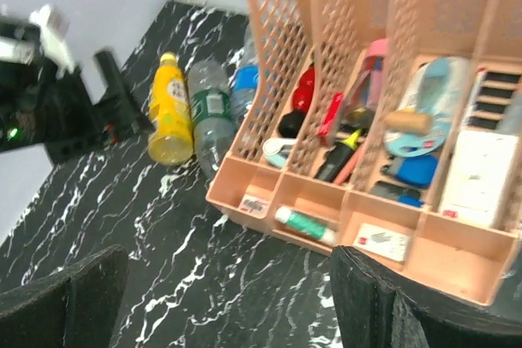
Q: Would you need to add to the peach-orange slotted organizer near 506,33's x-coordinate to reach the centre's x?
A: no
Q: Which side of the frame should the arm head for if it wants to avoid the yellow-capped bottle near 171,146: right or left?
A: right
